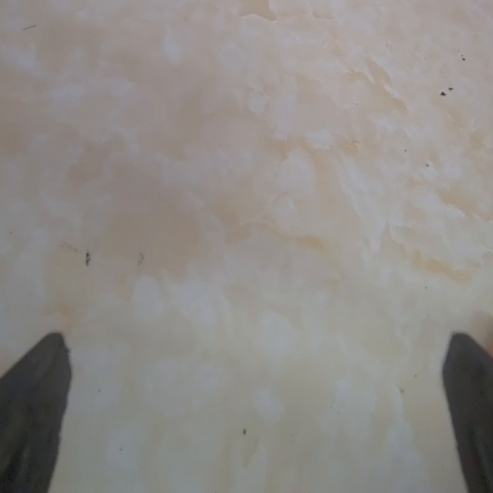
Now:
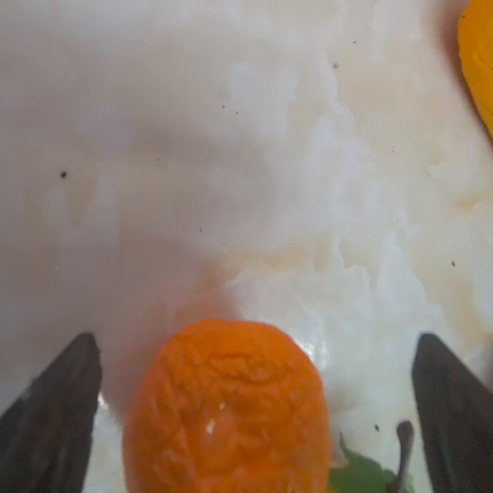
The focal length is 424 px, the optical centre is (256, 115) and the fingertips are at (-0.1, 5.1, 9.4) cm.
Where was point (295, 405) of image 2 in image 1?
out of view
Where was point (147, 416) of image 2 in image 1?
out of view
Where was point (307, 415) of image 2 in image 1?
out of view
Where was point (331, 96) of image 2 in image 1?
[398, 413]
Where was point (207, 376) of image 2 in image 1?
out of view
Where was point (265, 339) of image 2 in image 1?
out of view
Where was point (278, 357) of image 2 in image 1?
out of view
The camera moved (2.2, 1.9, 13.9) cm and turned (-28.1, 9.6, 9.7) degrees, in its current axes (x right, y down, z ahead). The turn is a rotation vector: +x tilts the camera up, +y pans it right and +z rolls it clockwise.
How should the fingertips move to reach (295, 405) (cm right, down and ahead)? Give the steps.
Same point in image 1: out of view, so can't triangulate
Estimated depth ≈ 10.0 cm
Right of the camera ≈ 0.9 cm
Down from the camera ≈ 6.4 cm
From the fingertips = (right, down, depth) − fingertips = (0.9, 6.4, 10.0) − (-0.1, 5.1, 9.4) = (1.0, 1.3, 0.6) cm
Between the fingers? maybe
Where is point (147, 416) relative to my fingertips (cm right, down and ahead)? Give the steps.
Same point in image 1: out of view, so can't triangulate
Estimated depth ≈ 9.8 cm
Right of the camera ≈ -2.5 cm
Down from the camera ≈ 6.5 cm
From the fingertips = (right, down, depth) − fingertips = (-2.5, 6.5, 9.8) − (-0.1, 5.1, 9.4) = (-2.4, 1.4, 0.4) cm
Between the fingers? maybe
